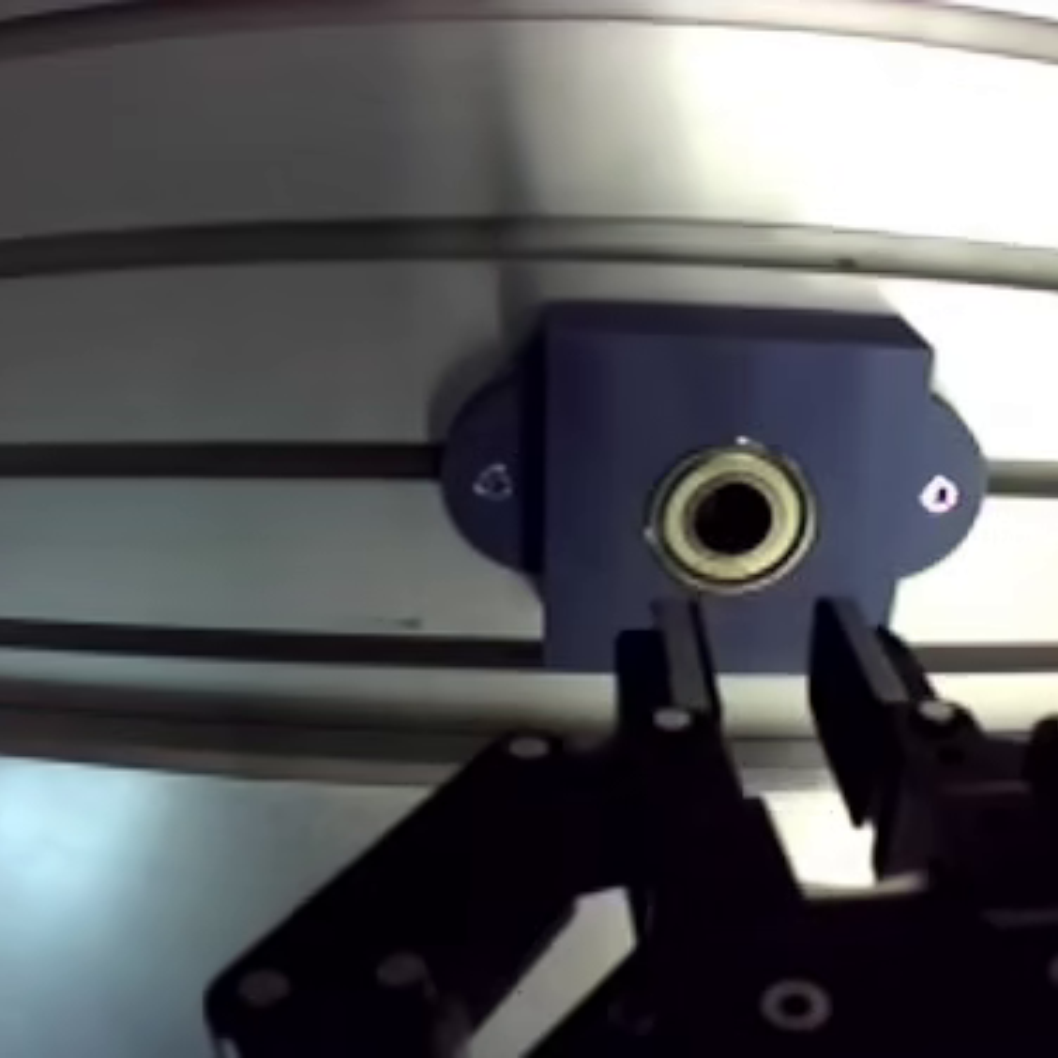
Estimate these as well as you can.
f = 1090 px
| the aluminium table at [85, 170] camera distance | 20.4 centimetres |
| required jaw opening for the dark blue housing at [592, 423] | 6.6 centimetres |
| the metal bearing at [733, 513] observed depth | 21.4 centimetres |
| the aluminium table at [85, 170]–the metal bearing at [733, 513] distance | 15.4 centimetres |
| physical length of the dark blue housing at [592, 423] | 11.9 centimetres |
